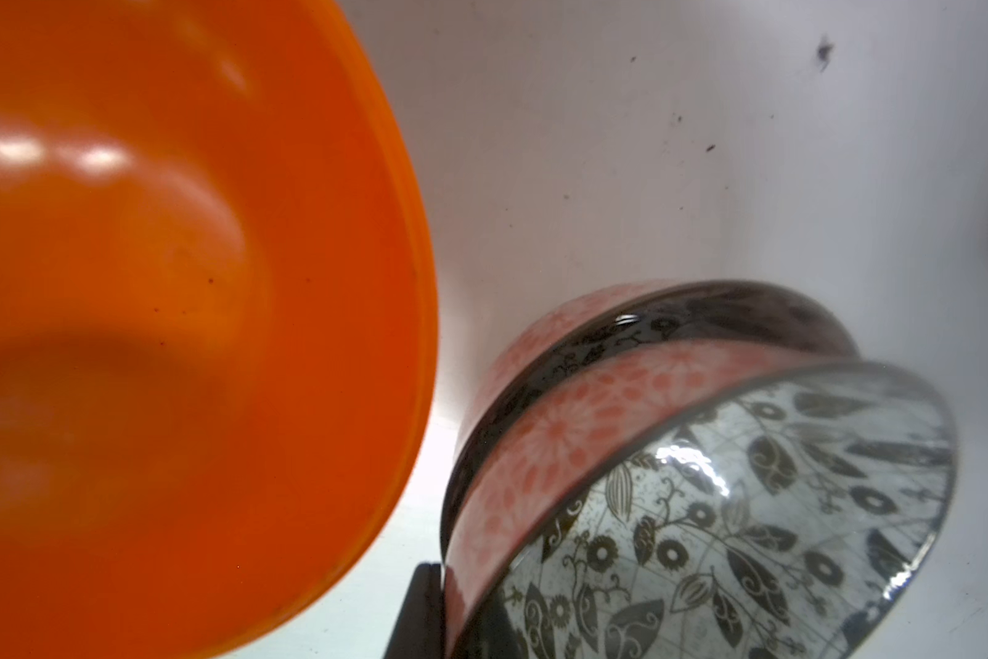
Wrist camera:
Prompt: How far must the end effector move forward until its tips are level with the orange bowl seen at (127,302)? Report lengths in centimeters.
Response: Around 2.7 cm

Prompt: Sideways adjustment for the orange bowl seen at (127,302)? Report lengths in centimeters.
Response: Left: 7.5 cm

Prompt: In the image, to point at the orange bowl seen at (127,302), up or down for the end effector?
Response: Up

